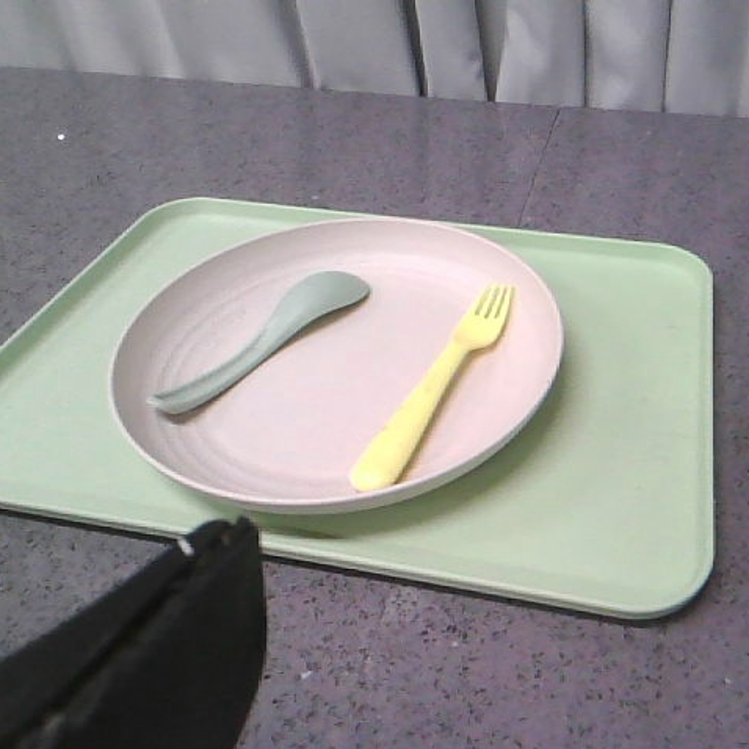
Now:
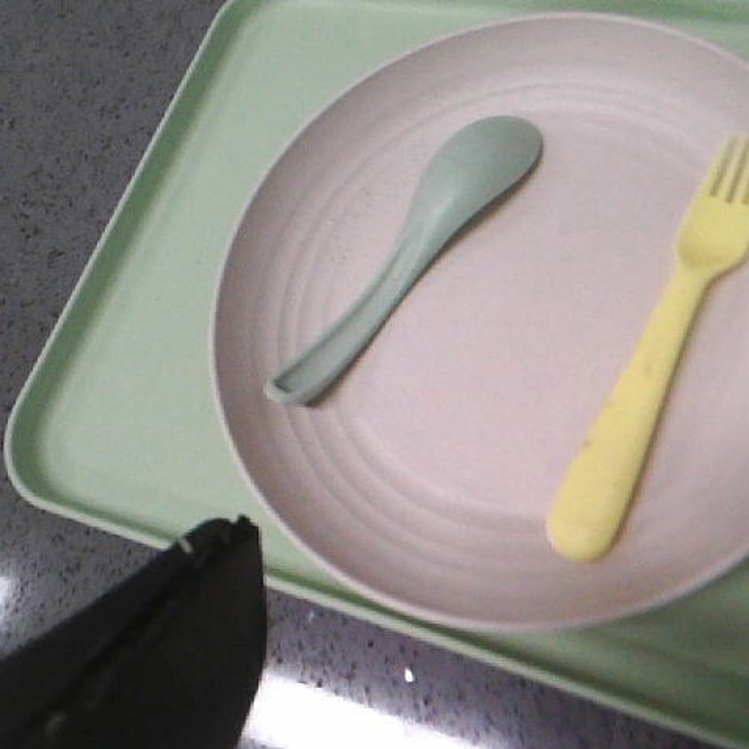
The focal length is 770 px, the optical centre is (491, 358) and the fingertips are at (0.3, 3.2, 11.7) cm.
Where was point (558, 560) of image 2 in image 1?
[356, 493]
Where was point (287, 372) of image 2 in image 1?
[165, 394]
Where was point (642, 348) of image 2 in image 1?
[425, 379]
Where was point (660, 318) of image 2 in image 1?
[437, 366]
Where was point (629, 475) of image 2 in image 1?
[411, 442]
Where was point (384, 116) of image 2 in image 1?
[259, 268]
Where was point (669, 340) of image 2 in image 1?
[443, 376]
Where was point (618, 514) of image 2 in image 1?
[400, 462]
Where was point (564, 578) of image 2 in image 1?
[360, 492]
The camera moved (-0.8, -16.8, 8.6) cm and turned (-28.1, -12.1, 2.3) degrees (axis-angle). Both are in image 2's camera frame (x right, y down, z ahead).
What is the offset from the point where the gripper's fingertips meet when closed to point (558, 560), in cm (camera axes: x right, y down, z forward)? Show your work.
Match in image 1: (356, 493)
Lens distortion: small
Corrected for the turn = (356, 493) rotated by (28.1, 12.1, -2.3) degrees = (519, 107)
Parallax in y = 107 - 560 = -453 px
Pixels from centre = 107 - 358 = -251 px
Depth = (focal length * move down - pixels from centre * move ahead) / parallax = (770 * (-16.8) - (-251) * 8.6) / (-453) = (-12936 - (-2158.6)) / (-453) = -10777.4 / (-453) = 23.8 cm
Right of the camera = (x - centre x) * depth / focal length = (558 - 491) * 23.8 / 770 = 2.1 cm
Down from the camera = (y - centre y) * depth / focal length = (560 - 358) * 23.8 / 770 = 6.2 cm
From the fingertips = (right, down, depth) - fingertips = (2.1, 6.2, 23.8) - (0.3, 3.2, 11.7) = (1.8, 3.0, 12.1) cm
Between the fingers? no
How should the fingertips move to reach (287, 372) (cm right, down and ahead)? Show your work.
Match in image 1: (165, 394)
Lens distortion: small
Corrected for the turn = (165, 394) rotated by (28.1, 12.1, -2.3) degrees = (318, 13)
Parallax in y = 13 - 372 = -359 px
Pixels from centre = 13 - 358 = -345 px
Depth = (focal length * move down - pixels from centre * move ahead) / parallax = (770 * (-16.8) - (-345) * 8.6) / (-359) = (-12936 - (-2967)) / (-359) = -9969 / (-359) = 27.8 cm
Right of the camera = (x - centre x) * depth / focal length = (287 - 491) * 27.8 / 770 = -7.4 cm
Down from the camera = (y - centre y) * depth / focal length = (372 - 358) * 27.8 / 770 = 0.5 cm
From the fingertips = (right, down, depth) - fingertips = (-7.4, 0.5, 27.8) - (0.3, 3.2, 11.7) = (-7.7, -2.7, 16.1) cm
Between the fingers? no
